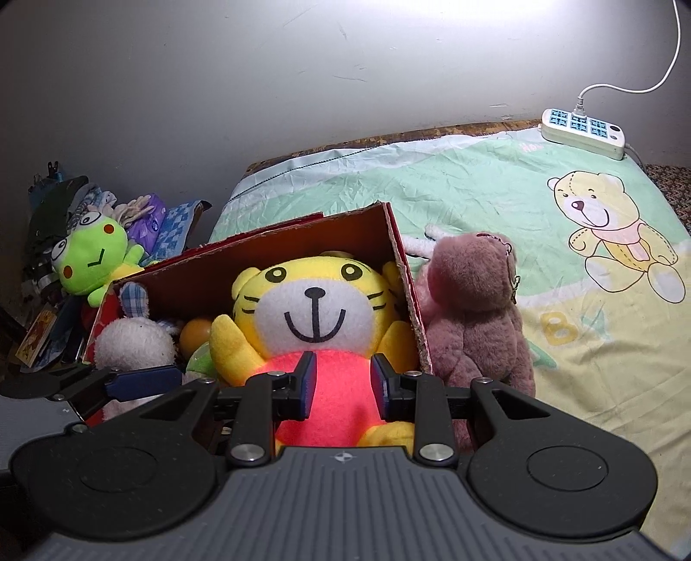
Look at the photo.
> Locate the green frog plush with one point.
<95, 259>
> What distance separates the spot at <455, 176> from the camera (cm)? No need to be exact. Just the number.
44
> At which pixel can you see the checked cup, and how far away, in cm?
checked cup not found
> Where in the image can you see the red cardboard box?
<277, 246>
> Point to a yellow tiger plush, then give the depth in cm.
<320, 311>, 20 cm
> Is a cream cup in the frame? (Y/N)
N
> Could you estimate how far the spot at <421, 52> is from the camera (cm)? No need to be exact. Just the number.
46
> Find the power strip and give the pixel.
<583, 130>
